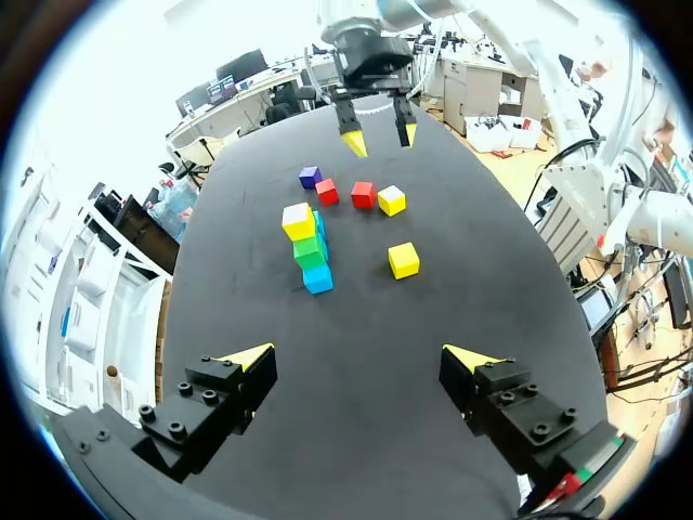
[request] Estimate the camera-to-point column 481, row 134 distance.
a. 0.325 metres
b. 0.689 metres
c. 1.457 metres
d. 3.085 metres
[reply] c.
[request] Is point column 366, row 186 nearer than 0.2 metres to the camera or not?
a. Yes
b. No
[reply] b.
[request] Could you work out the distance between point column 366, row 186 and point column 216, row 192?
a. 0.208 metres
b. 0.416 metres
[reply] b.
